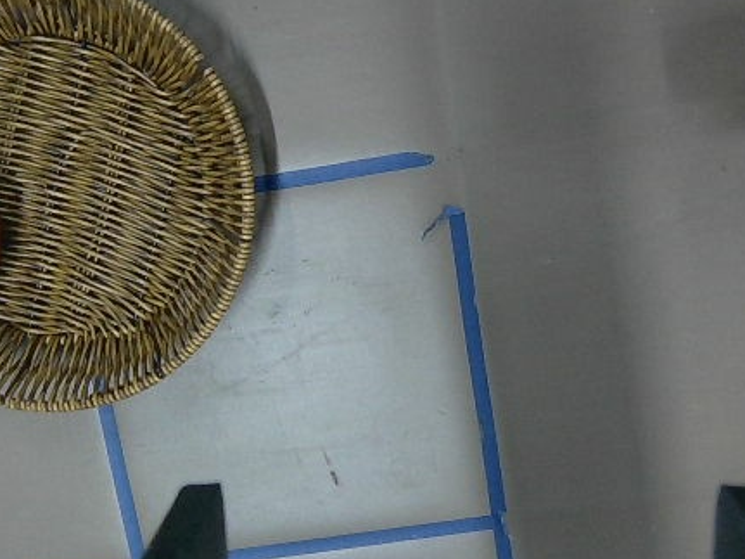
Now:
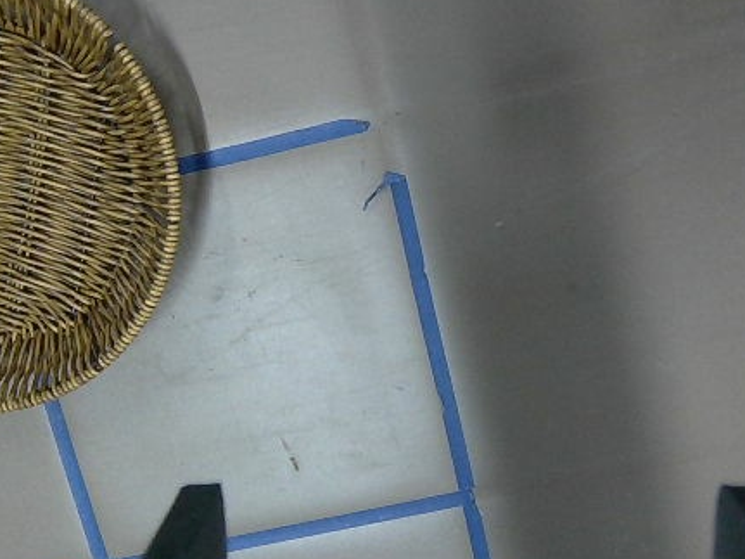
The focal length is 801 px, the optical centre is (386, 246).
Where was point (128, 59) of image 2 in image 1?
[216, 83]
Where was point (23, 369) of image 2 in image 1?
[84, 370]
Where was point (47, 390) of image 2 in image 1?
[109, 393]
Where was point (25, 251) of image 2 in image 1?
[93, 257]
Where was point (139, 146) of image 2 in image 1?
[214, 164]
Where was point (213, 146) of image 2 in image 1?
[283, 168]
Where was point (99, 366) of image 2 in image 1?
[161, 372]
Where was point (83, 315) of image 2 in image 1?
[146, 322]
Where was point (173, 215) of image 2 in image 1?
[246, 234]
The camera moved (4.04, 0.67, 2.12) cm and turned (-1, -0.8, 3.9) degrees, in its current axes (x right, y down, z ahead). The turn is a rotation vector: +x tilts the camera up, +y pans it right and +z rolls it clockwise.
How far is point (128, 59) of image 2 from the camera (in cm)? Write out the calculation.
In image 1: (216, 83)
Lens distortion: small
Corrected for the turn = (216, 83) rotated by (1, 0.8, -3.9) degrees = (216, 80)
Parallax in x = 216 − 128 = 88 px
Pixels from centre = 216 − 386 = -170 px
Depth = (focal length × move right − pixels from centre × move ahead) / parallax = (801 × 4.04 − (-170) × 2.12) / 88 = (3236.04 − (-360.4)) / 88 = 3596.44 / 88 = 40.9 cm
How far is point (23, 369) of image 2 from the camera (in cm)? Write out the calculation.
In image 1: (84, 370)
Lens distortion: small
Corrected for the turn = (84, 370) rotated by (1, 0.8, -3.9) degrees = (106, 375)
Parallax in x = 106 − 23 = 83 px
Pixels from centre = 106 − 386 = -280 px
Depth = (focal length × move right − pixels from centre × move ahead) / parallax = (801 × 4.04 − (-280) × 2.12) / 83 = (3236.04 − (-593.6)) / 83 = 3829.64 / 83 = 46.1 cm
